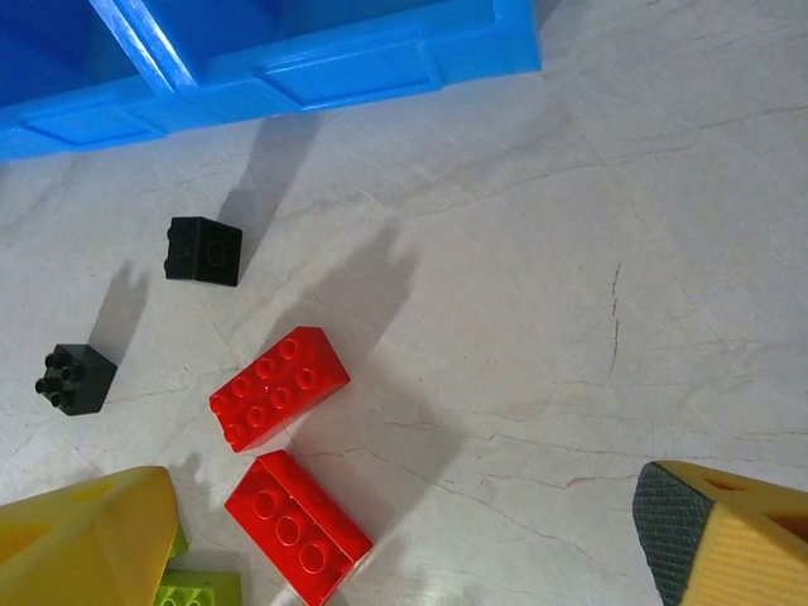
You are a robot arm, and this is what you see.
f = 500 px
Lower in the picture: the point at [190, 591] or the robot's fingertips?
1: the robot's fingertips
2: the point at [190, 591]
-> 2
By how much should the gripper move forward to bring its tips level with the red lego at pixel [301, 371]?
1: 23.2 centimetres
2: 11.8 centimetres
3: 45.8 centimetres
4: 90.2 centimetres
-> 2
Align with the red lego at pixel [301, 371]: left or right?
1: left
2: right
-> 1
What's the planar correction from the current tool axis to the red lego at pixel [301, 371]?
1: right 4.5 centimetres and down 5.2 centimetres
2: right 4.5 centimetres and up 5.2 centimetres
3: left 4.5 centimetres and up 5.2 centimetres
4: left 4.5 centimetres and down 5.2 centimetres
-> 4
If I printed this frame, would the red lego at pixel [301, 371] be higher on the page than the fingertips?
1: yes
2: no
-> 1
